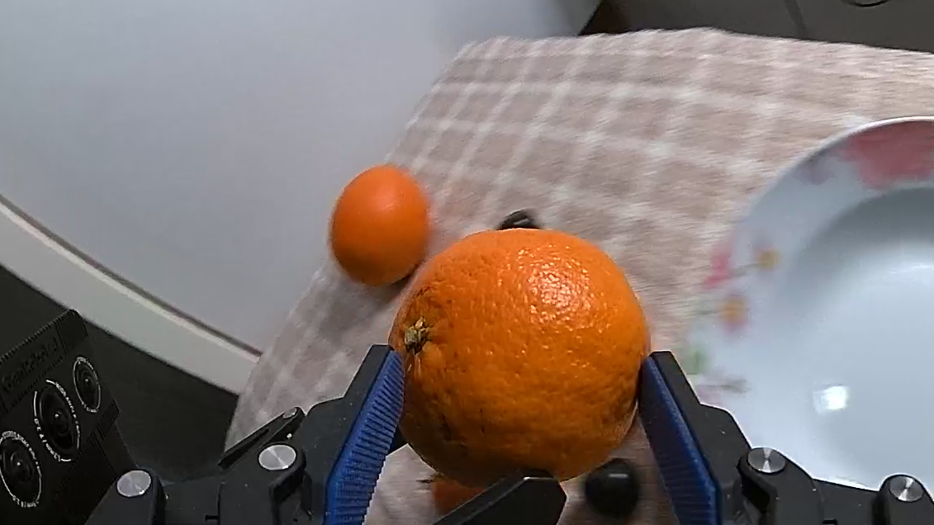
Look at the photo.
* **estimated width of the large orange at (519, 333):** 5.7 cm.
